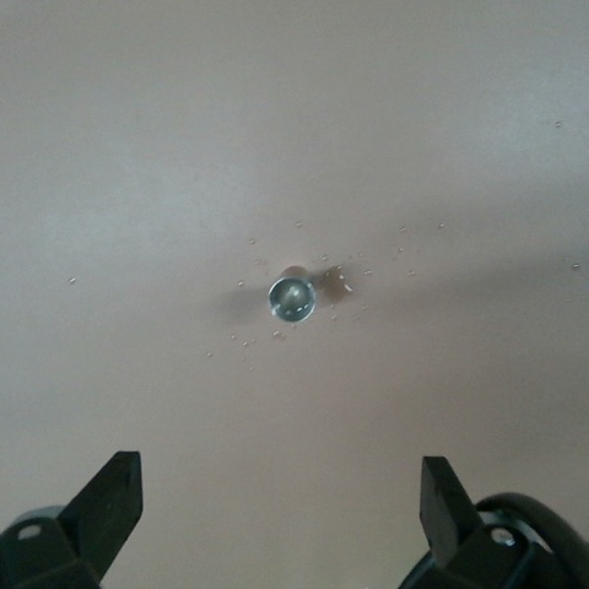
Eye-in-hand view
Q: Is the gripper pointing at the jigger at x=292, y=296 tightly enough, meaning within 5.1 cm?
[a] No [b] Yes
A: b
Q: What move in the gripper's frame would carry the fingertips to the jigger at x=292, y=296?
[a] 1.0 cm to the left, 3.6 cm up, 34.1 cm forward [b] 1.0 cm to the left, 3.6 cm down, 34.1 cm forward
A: a
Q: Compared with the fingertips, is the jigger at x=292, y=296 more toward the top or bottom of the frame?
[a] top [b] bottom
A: a
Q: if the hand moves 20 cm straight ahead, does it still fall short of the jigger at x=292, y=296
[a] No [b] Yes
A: b
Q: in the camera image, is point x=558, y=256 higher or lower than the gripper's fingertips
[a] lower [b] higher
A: b
